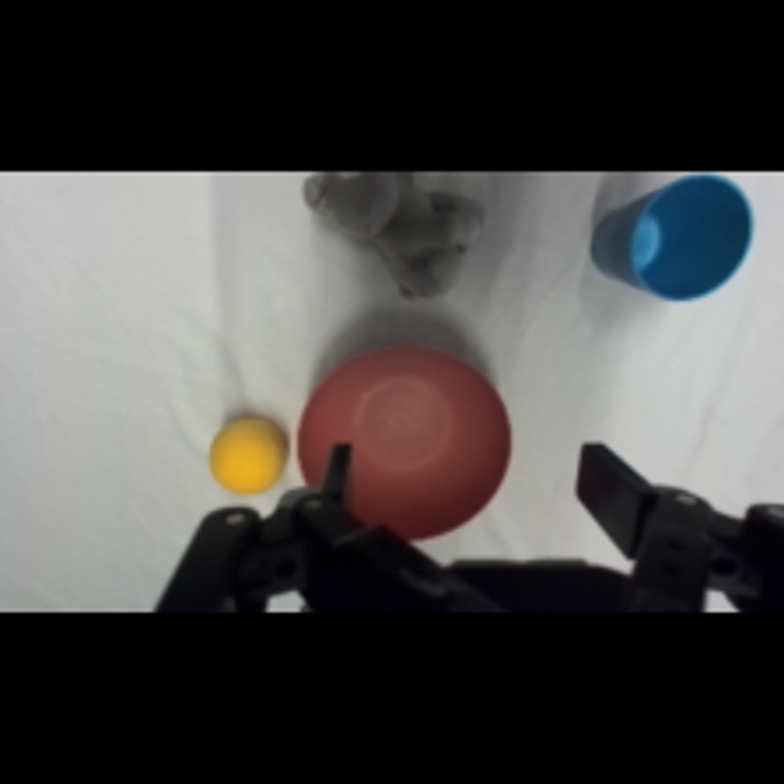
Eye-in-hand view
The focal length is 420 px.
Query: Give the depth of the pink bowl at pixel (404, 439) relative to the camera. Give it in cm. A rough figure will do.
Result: Looks like 41 cm.
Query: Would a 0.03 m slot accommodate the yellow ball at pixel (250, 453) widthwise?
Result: no
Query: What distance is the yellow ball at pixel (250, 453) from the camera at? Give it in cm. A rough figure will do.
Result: The camera is 36 cm from the yellow ball at pixel (250, 453).
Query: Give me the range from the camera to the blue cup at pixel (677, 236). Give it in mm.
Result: It's 335 mm away.
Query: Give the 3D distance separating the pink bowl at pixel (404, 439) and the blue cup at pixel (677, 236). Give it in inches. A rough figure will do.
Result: They're about 11 in apart.
